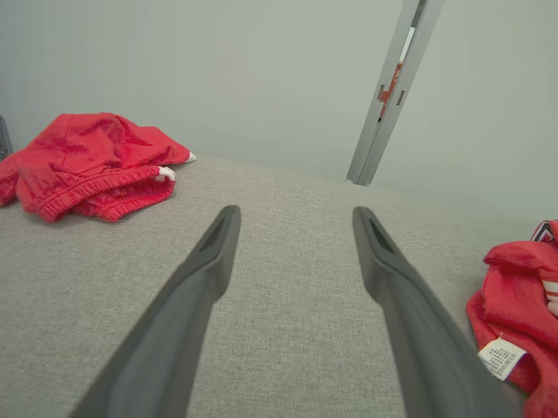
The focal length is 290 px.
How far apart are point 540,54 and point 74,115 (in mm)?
909

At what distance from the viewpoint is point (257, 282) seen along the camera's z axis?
0.252 meters

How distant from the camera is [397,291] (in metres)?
0.072

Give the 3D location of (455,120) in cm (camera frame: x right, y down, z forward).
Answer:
(44.8, -22.4, 68.6)

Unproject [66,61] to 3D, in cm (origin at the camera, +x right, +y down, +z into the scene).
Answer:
(-52.2, -36.4, 67.7)

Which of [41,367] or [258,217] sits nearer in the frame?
[41,367]

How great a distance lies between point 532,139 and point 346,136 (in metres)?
0.488

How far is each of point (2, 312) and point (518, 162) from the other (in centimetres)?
102.3

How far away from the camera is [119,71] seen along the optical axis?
683mm

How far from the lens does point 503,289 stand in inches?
9.75

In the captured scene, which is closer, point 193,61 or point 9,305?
point 9,305

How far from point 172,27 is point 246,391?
0.724 metres

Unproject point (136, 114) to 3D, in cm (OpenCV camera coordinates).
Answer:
(-37.1, -25.0, 73.6)

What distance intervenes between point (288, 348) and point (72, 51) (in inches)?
32.90

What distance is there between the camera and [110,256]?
9.91 inches

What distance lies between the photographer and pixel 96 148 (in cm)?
30.6

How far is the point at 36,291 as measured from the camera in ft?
0.708

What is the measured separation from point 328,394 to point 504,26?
0.798 m

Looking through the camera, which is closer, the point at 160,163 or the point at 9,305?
the point at 9,305

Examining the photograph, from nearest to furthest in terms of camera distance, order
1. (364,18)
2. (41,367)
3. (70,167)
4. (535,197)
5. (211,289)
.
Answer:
(211,289) → (41,367) → (70,167) → (364,18) → (535,197)

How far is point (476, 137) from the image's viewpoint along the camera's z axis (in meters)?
0.704

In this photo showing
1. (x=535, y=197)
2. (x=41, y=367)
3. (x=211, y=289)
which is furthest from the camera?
(x=535, y=197)

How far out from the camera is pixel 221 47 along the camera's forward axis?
641 mm
